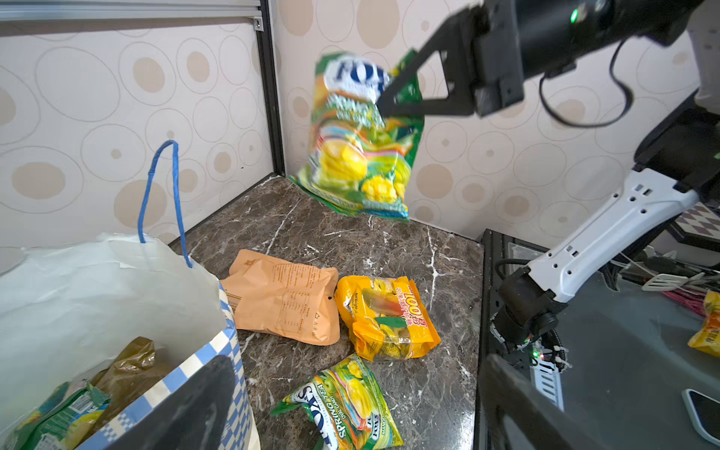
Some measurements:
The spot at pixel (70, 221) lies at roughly 46 centimeters from the camera.
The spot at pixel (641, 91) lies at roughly 48 centimeters from the camera.
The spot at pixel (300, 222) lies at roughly 70 centimeters from the camera.
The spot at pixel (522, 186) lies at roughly 65 centimeters from the camera.
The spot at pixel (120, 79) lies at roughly 46 centimeters from the camera.
